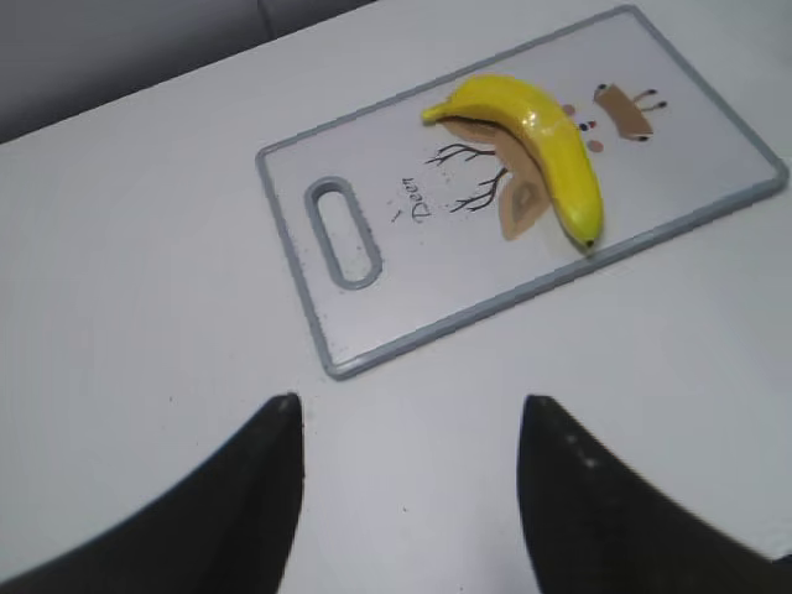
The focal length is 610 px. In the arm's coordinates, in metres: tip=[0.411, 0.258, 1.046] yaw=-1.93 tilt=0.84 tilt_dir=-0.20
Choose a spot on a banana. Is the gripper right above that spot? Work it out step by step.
Banana: pixel (545, 130)
Going straight down, the gripper lands at: (485, 543)
Gap right in the image ≈ 0.062 m
Gap up in the image ≈ 0.280 m
Image right, in the arm's axes = (cos(yaw), sin(yaw)) = (cos(-1.93), sin(-1.93)) = (-0.352, -0.936)
Image up, in the arm's axes = (-sin(yaw), cos(yaw)) = (0.936, -0.352)
Move = gap right × image right + gap up × image up = 0.062 × (-0.352, -0.936) + 0.280 × (0.936, -0.352) = (0.240, -0.157) m
Goal = tip + move = (0.411, 0.258) + (0.240, -0.157) = (0.651, 0.101) m
Length of the move = √(0.240² + (-0.157)²) = 0.287 m
Lined up (within 0.02 m)? 0.287 ≥ 0.02, so no
